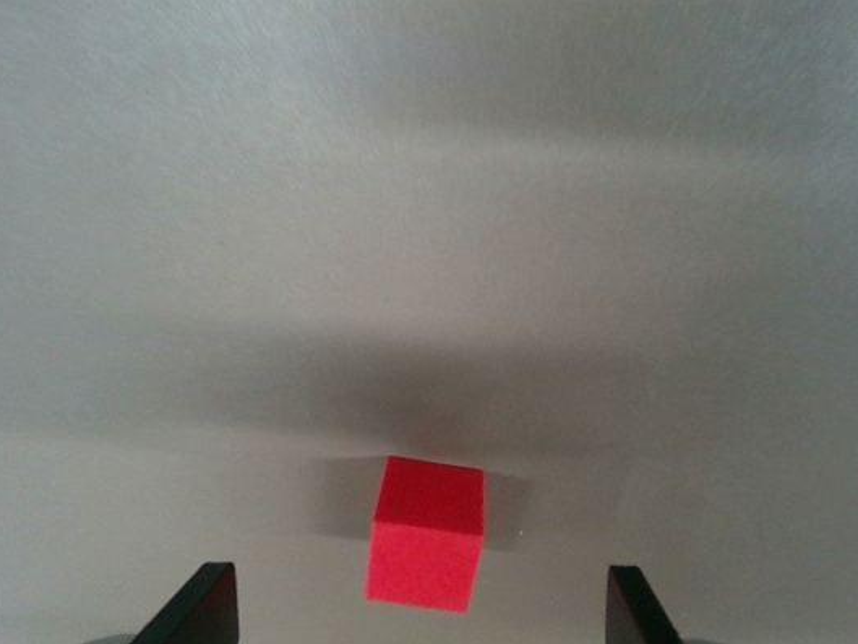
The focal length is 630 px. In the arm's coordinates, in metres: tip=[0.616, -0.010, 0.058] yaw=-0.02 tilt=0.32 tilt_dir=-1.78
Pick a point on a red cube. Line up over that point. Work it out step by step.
Red cube: at (427, 534)
Going straight down, the gripper lands at: (435, 525)
Error right in the image ~ -0.002 m
Error up in the image ~ -0.001 m
Image right, in the arm's axes = (cos(yaw), sin(yaw)) = (cos(-0.02), sin(-0.02)) = (1.000, -0.020)
Image up, in the arm's axes = (-sin(yaw), cos(yaw)) = (0.020, 1.000)
Move = error right * image right + error up * image up = -0.002 * (1.000, -0.020) + (-0.001) * (0.020, 1.000) = (-0.002, -0.001) m
New position = tip + move = (0.616, -0.010) + (-0.002, -0.001) = (0.614, -0.011) m
Distance to move = sqrt((-0.002)**2 + (-0.001)**2) = 0.002 m
Already lined up (within 0.02 m)? 0.002 < 0.02, so yes
